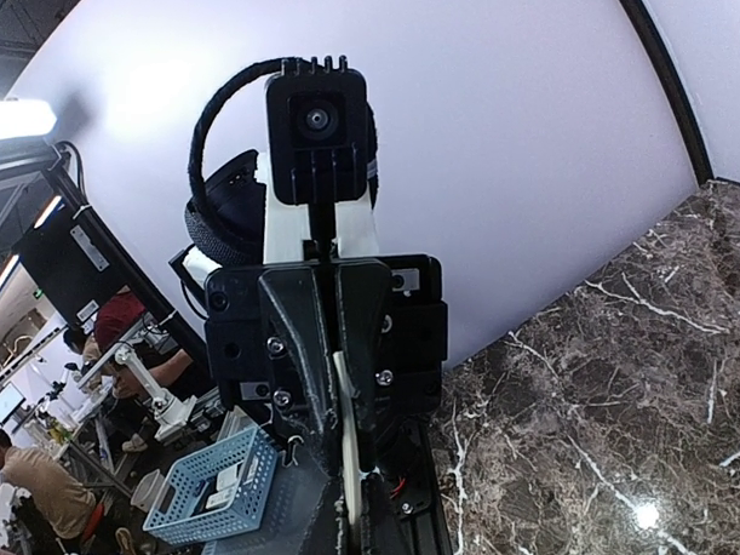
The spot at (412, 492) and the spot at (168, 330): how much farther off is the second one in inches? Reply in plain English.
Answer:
Something like 7.2 inches.
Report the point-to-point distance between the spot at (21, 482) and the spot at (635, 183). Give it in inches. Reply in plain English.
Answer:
About 114.4 inches, straight-line.
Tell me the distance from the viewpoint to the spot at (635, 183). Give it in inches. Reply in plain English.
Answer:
It's about 25.9 inches away.
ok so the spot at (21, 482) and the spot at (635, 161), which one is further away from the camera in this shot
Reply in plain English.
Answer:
The spot at (21, 482) is the more distant one.
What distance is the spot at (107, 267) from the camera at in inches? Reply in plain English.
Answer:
Maybe 29.8 inches.
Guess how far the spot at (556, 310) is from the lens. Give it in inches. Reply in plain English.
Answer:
It's 25.4 inches away.
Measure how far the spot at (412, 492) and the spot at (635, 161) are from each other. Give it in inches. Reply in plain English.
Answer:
It comes to 26.8 inches.
